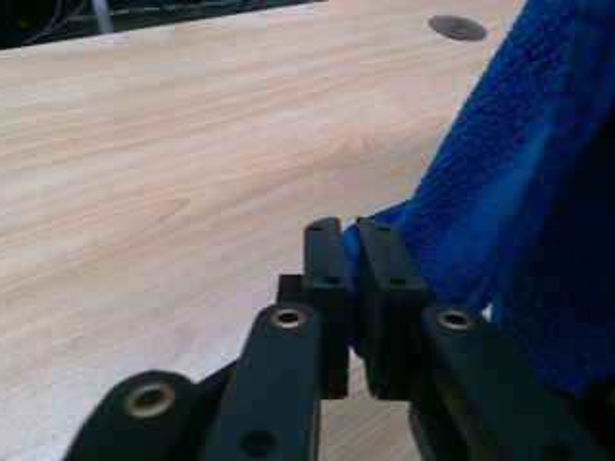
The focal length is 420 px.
As far as I can tell, the spot at pixel (2, 208) is 17.8 cm from the camera.
The camera's distance to the spot at pixel (2, 300) comes out to 15.0 cm.
The spot at pixel (2, 221) lies at a distance from the spot at pixel (492, 425) of about 19.6 cm.
The z-distance from the camera to the spot at pixel (492, 425) is 5.2 cm.
In camera coordinates, the spot at pixel (2, 221) has a depth of 17.3 cm.
In terms of distance to the camera, between the spot at pixel (70, 139) and the spot at pixel (160, 260) the larger belongs to the spot at pixel (70, 139).
The spot at pixel (323, 289) is at a depth of 7.8 cm.
The distance from the spot at pixel (323, 289) to the spot at pixel (2, 208) is 16.8 cm.
